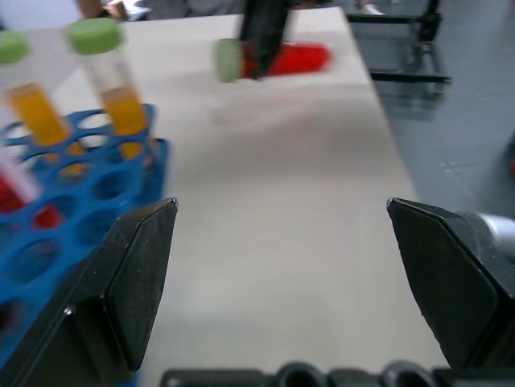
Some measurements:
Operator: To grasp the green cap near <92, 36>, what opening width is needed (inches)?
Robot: 1.2 inches
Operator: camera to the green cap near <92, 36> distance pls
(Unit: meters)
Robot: 0.193 meters
